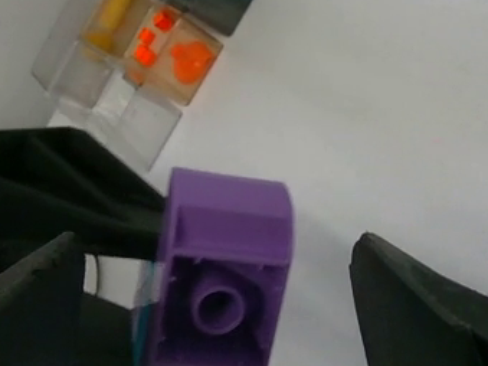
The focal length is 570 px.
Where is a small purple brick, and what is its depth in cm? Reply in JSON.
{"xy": [212, 291], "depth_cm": 15.3}
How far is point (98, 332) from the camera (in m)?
0.182
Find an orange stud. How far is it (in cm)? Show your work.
Location: (193, 56)
Endpoints: (173, 66), (215, 57)
Size in the image = √((215 - 173)² + (66 - 57)²) = 43 px
Physical size ≈ 4.4 cm
Depth = focal length · physical size / size in the image = 570 · 4.4 / 43 = 58.3 cm
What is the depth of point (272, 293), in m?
0.151
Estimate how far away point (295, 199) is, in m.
0.455
